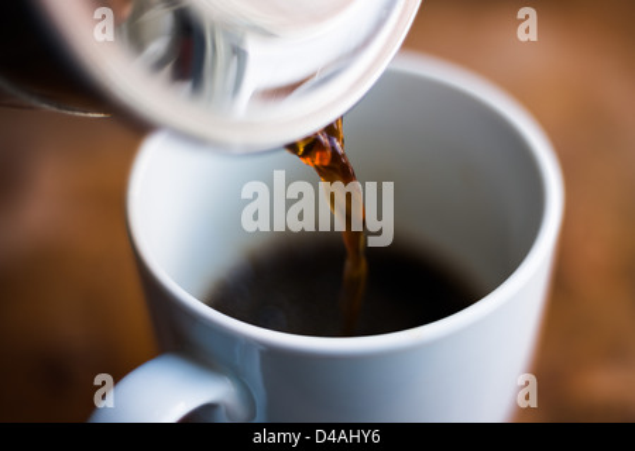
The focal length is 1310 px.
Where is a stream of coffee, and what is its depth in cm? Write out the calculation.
Pixel: (354, 241)
Edges: (323, 128), (352, 334)
Span in pixels = √((352 - 323)² + (334 - 128)²) = 208 px
Physical span ≈ 4.0 cm
Distance from the camera = focal length · physical span / span in pixels = 1310 · 4.0 / 208 = 25.2 cm
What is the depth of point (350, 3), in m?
0.232
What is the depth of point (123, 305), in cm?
33.1
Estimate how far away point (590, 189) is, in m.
0.346
